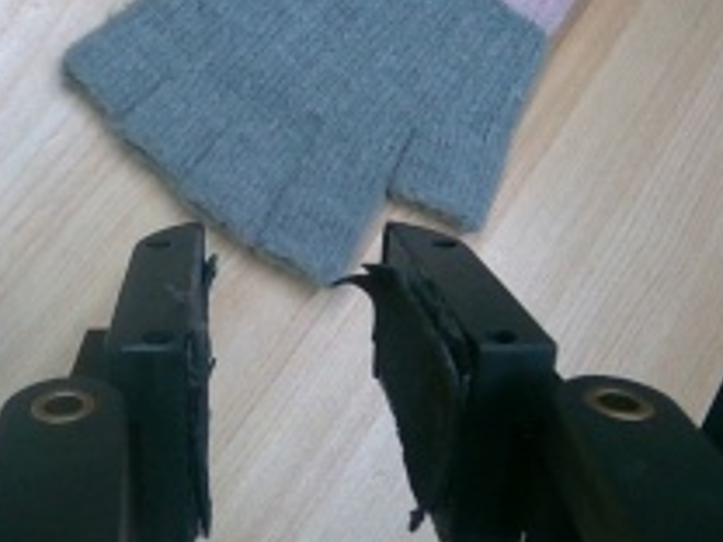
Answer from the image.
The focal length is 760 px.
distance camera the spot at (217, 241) 196 mm.
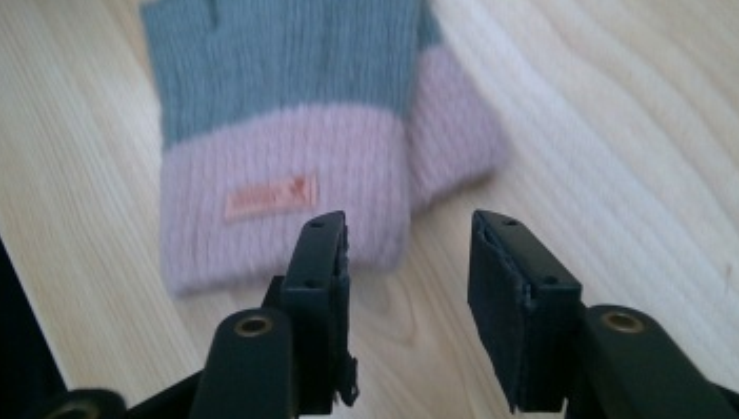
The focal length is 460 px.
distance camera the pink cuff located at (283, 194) 159 mm.
